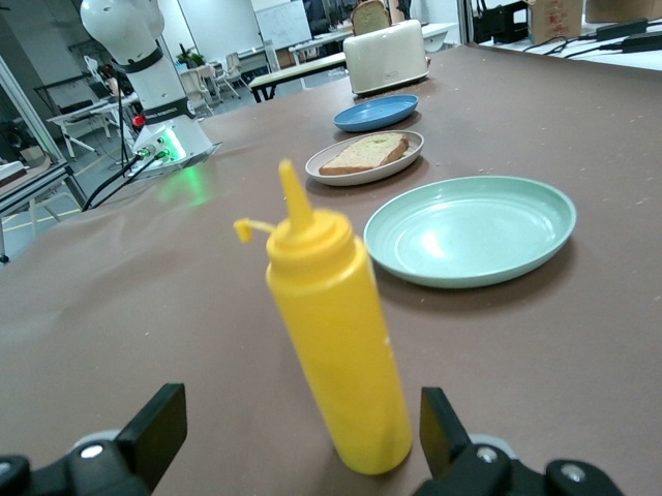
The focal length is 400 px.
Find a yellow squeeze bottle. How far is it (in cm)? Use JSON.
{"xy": [321, 278], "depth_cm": 16.0}
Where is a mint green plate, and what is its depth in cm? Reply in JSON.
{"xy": [477, 231], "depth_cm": 40.6}
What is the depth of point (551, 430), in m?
0.22
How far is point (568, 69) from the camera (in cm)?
88.2
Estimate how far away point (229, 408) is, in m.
0.30
